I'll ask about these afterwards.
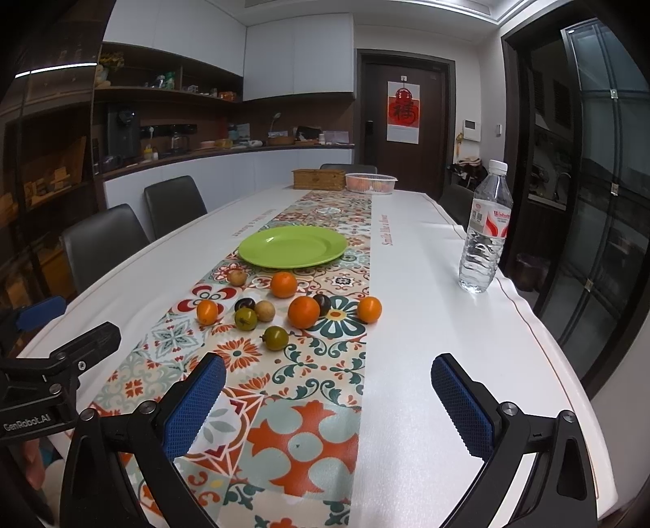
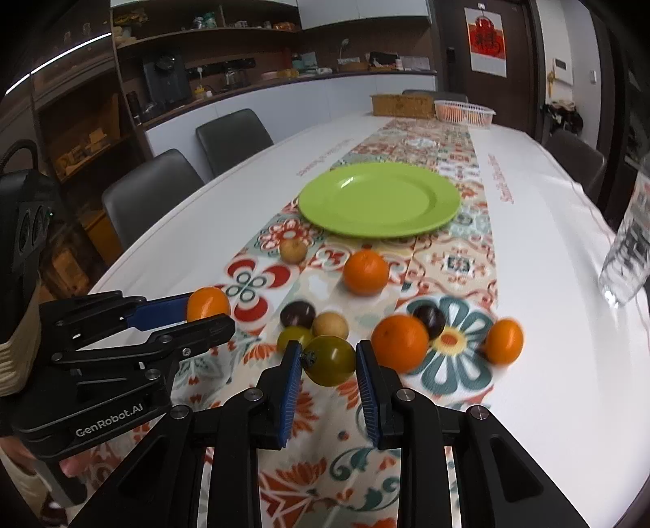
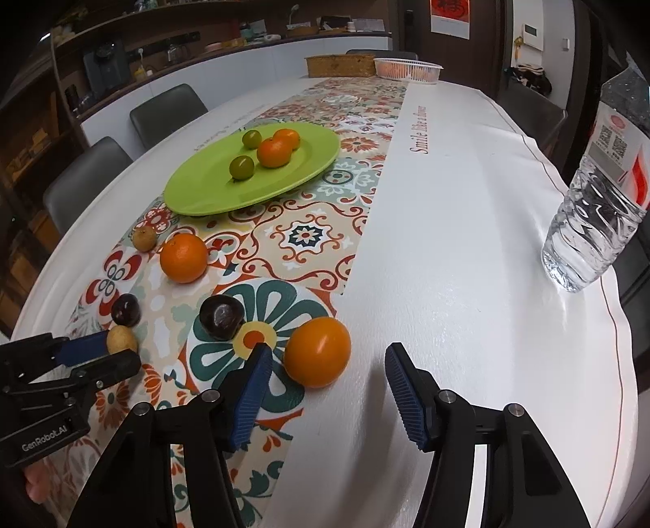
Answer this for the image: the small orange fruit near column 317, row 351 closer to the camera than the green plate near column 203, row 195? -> Yes.
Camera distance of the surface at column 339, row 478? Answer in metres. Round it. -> The surface at column 339, row 478 lies at roughly 0.1 m from the camera.
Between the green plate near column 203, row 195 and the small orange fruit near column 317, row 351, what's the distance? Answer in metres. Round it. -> Between the green plate near column 203, row 195 and the small orange fruit near column 317, row 351, the distance is 0.2 m.
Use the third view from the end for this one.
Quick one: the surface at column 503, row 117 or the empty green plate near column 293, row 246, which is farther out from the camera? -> Seen from the camera, of the empty green plate near column 293, row 246 and the surface at column 503, row 117 the further one is the surface at column 503, row 117.
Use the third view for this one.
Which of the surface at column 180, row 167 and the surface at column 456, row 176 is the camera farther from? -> Depth comparison of the surface at column 180, row 167 and the surface at column 456, row 176: the farther is the surface at column 180, row 167.
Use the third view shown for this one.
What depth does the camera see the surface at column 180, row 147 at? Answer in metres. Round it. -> From the lens, the surface at column 180, row 147 is about 0.4 m away.
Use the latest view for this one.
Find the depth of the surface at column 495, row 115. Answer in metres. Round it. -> The picture puts the surface at column 495, row 115 at a depth of 0.4 m.
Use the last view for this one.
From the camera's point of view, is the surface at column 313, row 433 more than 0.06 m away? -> Yes.
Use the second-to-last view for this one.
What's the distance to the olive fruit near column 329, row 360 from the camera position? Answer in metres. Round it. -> Measured from the camera, the olive fruit near column 329, row 360 is 0.1 m away.
